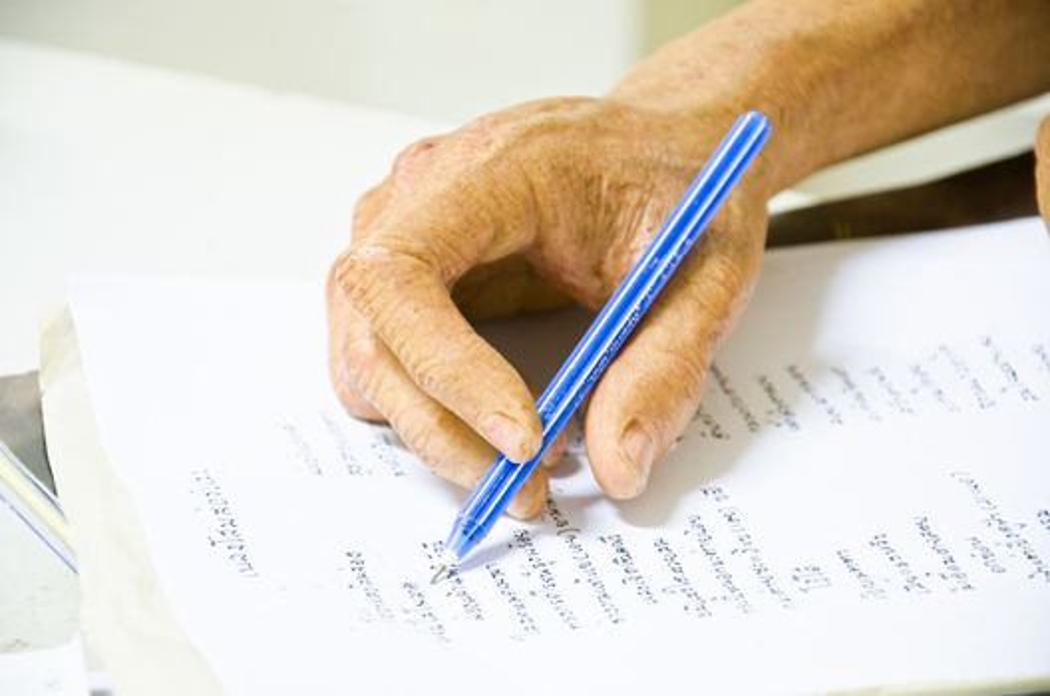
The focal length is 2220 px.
If I'm looking through this camera, how far away is the blue pen?
A. 100 centimeters
B. 52 centimeters
B

If you measured the blue pen with a tape, what would you get along its longest side?
A. 9 centimeters
B. 20 centimeters
C. 14 centimeters
D. 6 centimeters
C

